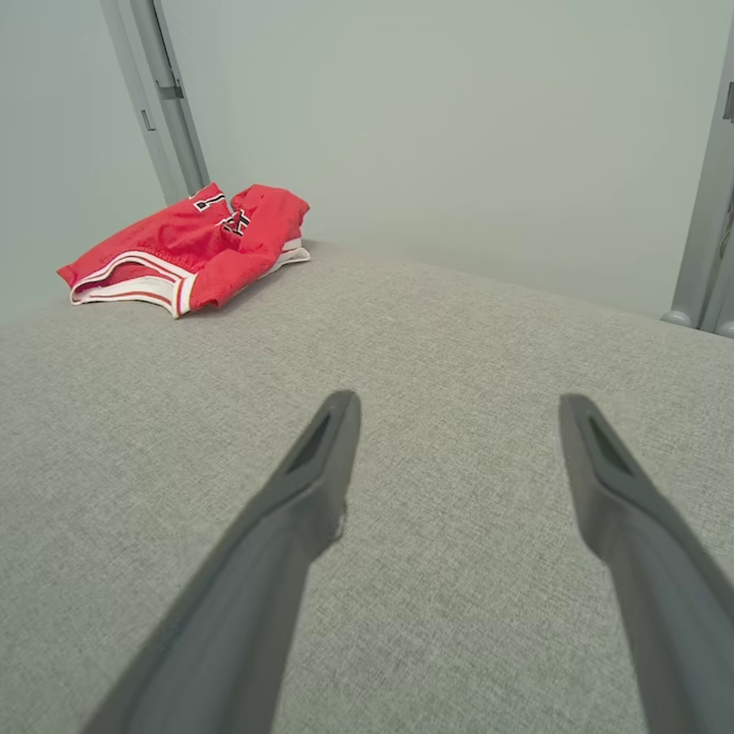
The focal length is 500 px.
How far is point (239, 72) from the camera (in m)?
0.872
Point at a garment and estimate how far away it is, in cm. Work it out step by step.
Pixel: (181, 250)
Edges: (106, 301), (303, 200)
Size in pixels = sqrt((303 - 106)^2 + (301 - 200)^2) = 221 px
Physical size: about 21.2 cm
Depth = focal length * physical size / size in pixels = 500 * 21.2 / 221 = 48.0 cm
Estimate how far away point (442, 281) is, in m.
0.458
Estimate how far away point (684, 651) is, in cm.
5.9
